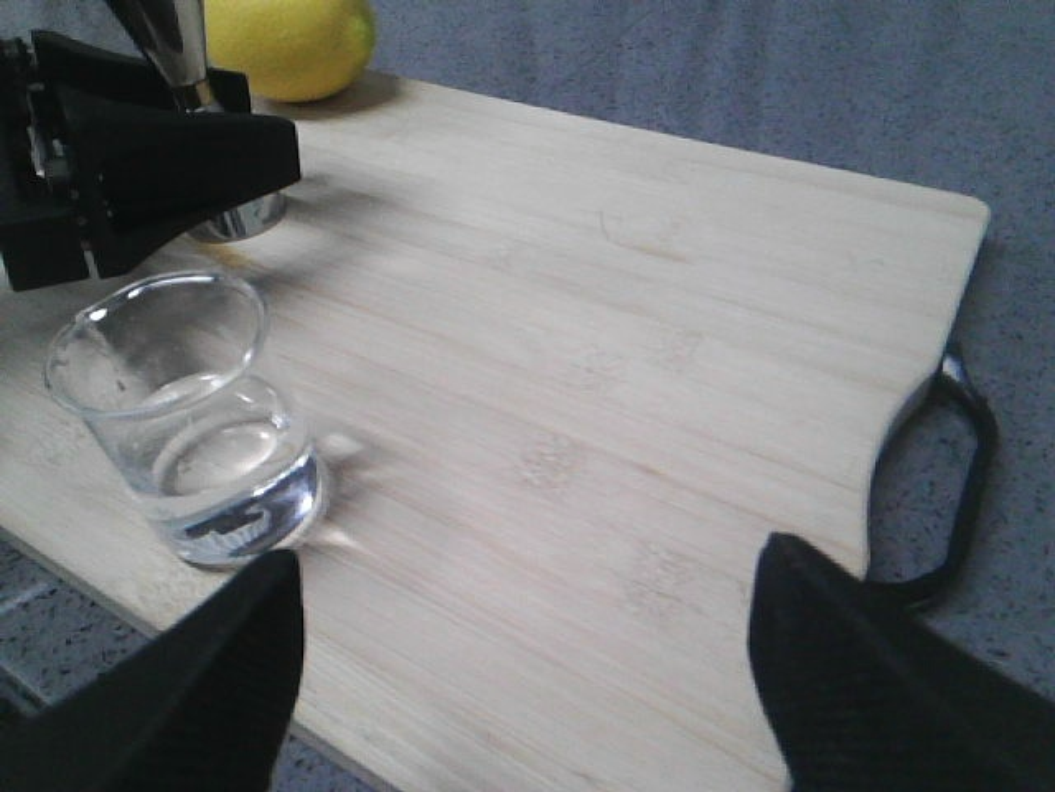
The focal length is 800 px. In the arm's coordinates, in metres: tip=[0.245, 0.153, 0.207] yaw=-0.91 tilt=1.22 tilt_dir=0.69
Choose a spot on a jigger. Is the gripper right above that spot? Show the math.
Jigger: at (167, 28)
Going straight down, the gripper lands: below the image
Gap right in the image ~ -0.118 m
Gap up in the image ~ 0.217 m
Image right, in the arm's axes = (cos(yaw), sin(yaw)) = (cos(-0.91), sin(-0.91)) = (0.614, -0.790)
Image up, in the arm's axes = (-sin(yaw), cos(yaw)) = (0.790, 0.614)
Move = gap right * image right + gap up * image up = -0.118 * (0.614, -0.790) + 0.217 * (0.790, 0.614) = (0.099, 0.226) m
New position = tip + move = (0.245, 0.153) + (0.099, 0.226) = (0.344, 0.379) m
Distance to move = sqrt(0.099**2 + 0.226**2) = 0.247 m
Lined up (within 0.02 m)? 0.247 >= 0.02, so no
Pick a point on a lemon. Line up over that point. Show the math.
Lemon: at (299, 50)
Going straight down, the gripper lands: below the image
Gap right in the image ~ -0.101 m
Gap up in the image ~ 0.304 m
Image right, in the arm's axes = (cos(yaw), sin(yaw)) = (cos(-0.91), sin(-0.91)) = (0.614, -0.790)
Image up, in the arm's axes = (-sin(yaw), cos(yaw)) = (0.790, 0.614)
Move = gap right * image right + gap up * image up = -0.101 * (0.614, -0.790) + 0.304 * (0.790, 0.614) = (0.178, 0.266) m
New position = tip + move = (0.245, 0.153) + (0.178, 0.266) = (0.423, 0.419) m
Distance to move = sqrt(0.178**2 + 0.266**2) = 0.320 m
Already lined up (within 0.02 m)? 0.320 >= 0.02, so no
